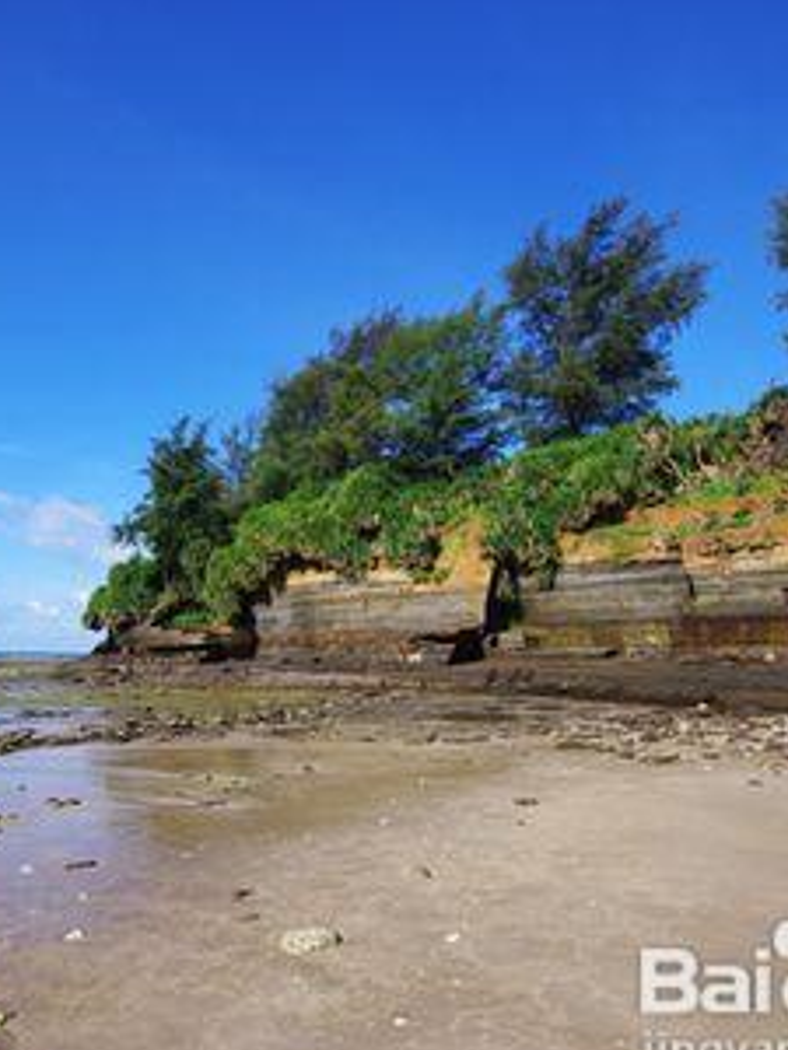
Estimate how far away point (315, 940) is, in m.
3.480
